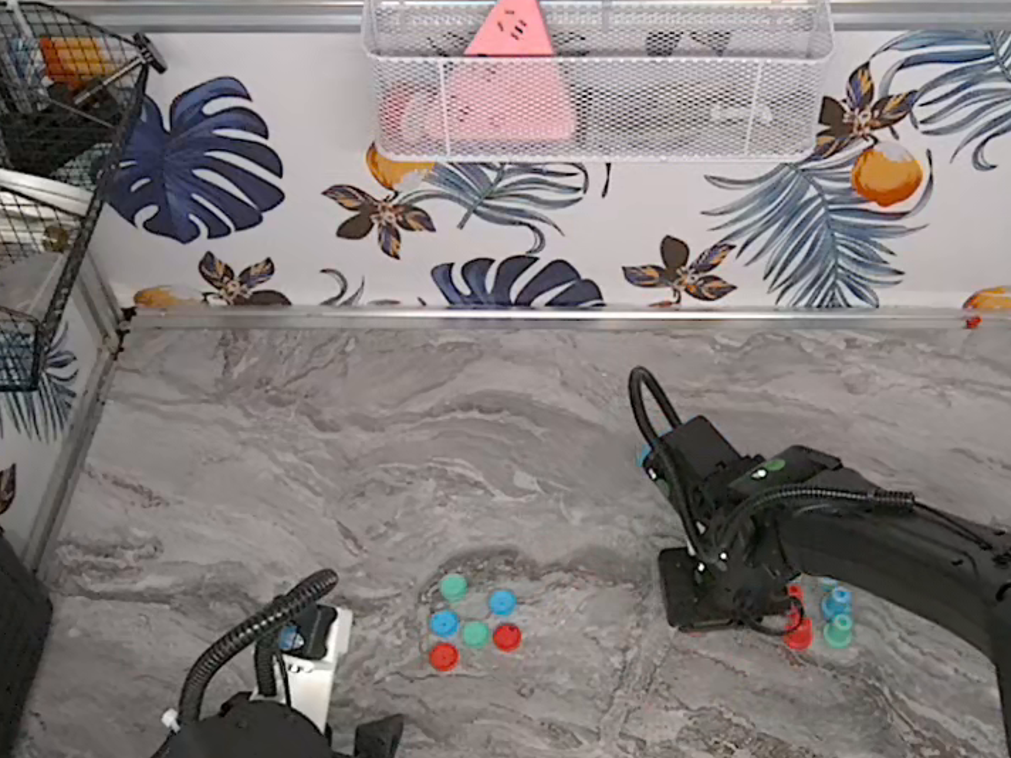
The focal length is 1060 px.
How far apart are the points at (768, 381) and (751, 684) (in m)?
0.373
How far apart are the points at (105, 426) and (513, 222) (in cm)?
49.9
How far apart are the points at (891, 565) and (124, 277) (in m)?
0.996
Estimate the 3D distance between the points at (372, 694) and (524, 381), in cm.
40.0
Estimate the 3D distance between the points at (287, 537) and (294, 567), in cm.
3.8
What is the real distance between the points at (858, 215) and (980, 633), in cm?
73.7
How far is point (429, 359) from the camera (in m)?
1.205
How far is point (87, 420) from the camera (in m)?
1.206
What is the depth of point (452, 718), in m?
0.935
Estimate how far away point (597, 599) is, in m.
1.012
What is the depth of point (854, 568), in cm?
64.2
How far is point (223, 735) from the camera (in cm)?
49.1
